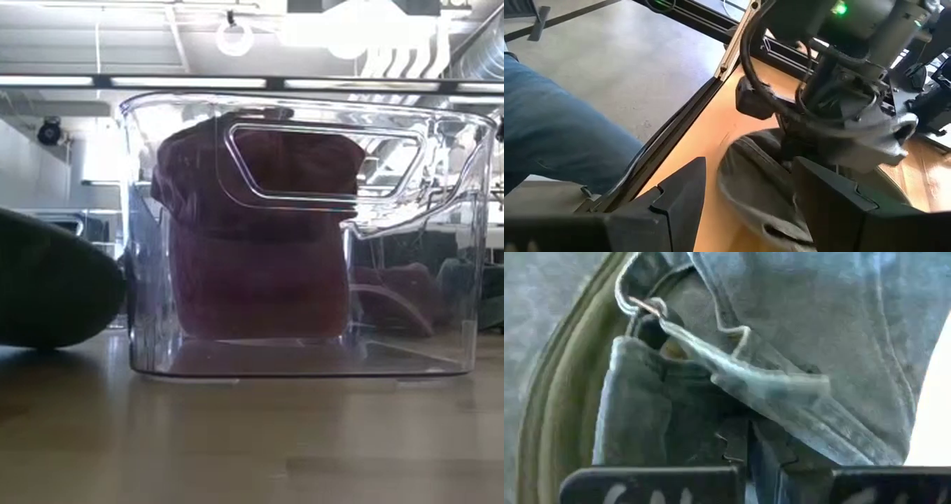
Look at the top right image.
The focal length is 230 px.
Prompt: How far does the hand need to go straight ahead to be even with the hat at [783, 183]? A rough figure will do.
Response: Approx. 0.12m

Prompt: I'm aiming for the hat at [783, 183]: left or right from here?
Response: Right

